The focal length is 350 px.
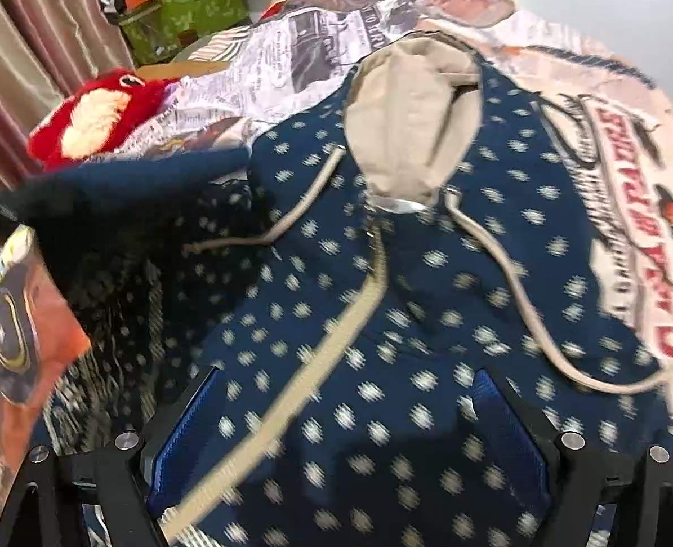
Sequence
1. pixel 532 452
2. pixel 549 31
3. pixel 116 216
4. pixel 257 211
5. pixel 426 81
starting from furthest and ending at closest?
pixel 549 31 > pixel 257 211 > pixel 426 81 > pixel 116 216 > pixel 532 452

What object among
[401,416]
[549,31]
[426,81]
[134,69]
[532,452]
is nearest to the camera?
[532,452]

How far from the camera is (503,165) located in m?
0.192

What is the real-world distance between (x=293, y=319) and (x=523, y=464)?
0.596ft

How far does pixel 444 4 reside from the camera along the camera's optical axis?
372 mm

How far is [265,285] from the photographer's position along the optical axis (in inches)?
10.25

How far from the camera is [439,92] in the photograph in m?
0.210

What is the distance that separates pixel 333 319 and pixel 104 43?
1751 mm

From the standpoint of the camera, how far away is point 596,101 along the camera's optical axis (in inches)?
9.70

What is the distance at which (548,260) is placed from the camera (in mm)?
170

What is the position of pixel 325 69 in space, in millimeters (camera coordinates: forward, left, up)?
(387, 16, 260)

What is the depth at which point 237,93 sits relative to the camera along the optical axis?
40.4 cm

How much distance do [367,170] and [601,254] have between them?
0.168m

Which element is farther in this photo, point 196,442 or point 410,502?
point 410,502

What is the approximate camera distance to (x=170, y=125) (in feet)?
1.252

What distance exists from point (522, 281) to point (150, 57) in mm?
1727

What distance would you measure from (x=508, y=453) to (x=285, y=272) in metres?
0.198

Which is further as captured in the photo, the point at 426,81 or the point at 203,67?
the point at 203,67

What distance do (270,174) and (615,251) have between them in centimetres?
24.9

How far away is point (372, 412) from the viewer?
181mm

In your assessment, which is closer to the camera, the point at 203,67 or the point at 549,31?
the point at 549,31

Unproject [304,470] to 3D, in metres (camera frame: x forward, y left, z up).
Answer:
(0.169, 0.018, -0.109)

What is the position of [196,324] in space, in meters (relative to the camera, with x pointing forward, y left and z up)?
(0.276, 0.119, -0.043)
